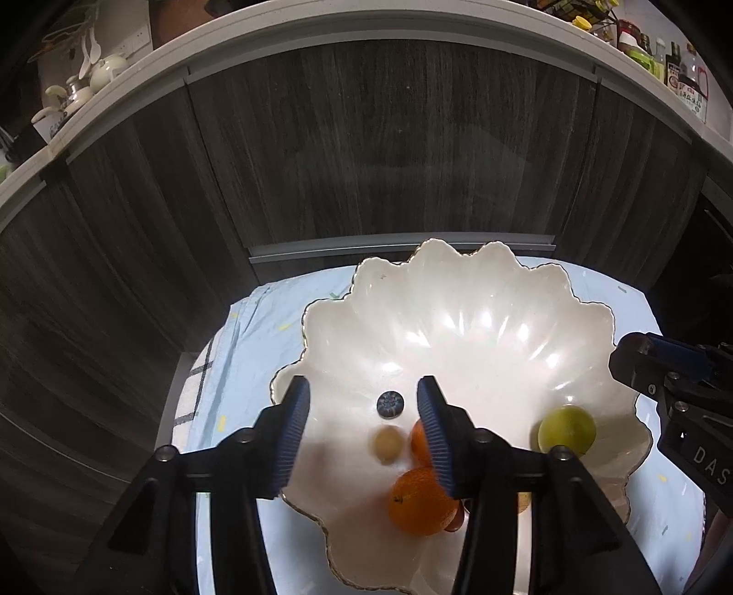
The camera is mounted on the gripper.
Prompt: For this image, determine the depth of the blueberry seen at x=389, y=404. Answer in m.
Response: The camera is 0.205 m from the blueberry seen at x=389, y=404.

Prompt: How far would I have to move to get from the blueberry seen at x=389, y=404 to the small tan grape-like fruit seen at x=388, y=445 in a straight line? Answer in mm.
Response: 31 mm

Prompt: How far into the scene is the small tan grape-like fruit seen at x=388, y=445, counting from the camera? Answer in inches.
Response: 7.6 in or so.

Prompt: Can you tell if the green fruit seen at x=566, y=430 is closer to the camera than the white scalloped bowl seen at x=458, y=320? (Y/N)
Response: Y

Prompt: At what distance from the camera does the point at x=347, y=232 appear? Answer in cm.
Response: Approximately 44.5 cm.

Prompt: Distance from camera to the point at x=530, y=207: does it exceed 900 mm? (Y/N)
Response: N

